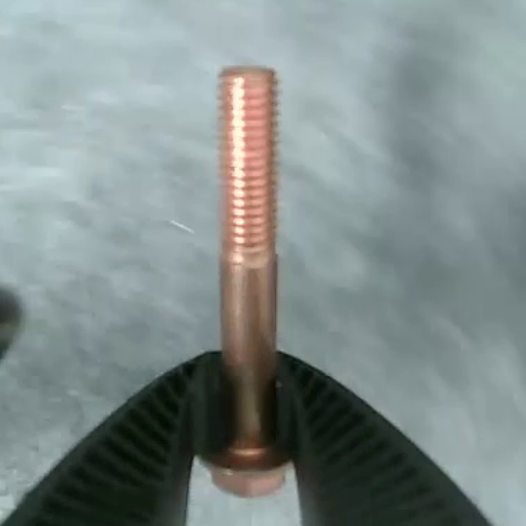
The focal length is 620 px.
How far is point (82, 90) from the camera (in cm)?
15.4
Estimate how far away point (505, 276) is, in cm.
16.8
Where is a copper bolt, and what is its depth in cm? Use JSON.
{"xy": [247, 97], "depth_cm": 9.1}
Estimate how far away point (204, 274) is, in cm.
17.5
